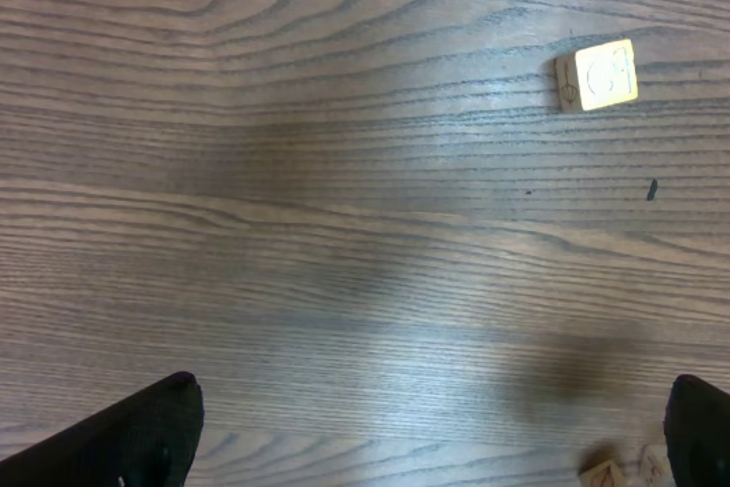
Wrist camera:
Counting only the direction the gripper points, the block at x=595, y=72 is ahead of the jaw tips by 16.8 cm.
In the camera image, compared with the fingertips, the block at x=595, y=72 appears higher.
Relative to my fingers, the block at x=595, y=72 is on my right.
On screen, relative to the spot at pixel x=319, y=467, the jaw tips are higher.
